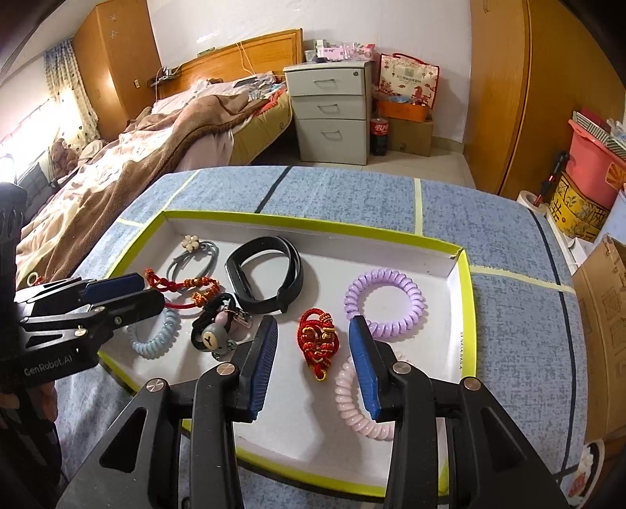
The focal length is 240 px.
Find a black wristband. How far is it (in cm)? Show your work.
Position in the image: (290, 289)
Endpoints: (233, 288), (300, 264)
Apparent size = √((300 − 233)² + (288 − 264)²) = 71 px
Physical size ≈ 4.8 cm
Distance from the camera = focal length × physical size / apparent size = 240 × 4.8 / 71 = 16.2 cm
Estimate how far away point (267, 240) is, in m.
0.185
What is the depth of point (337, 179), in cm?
25.3
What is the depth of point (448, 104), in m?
1.101
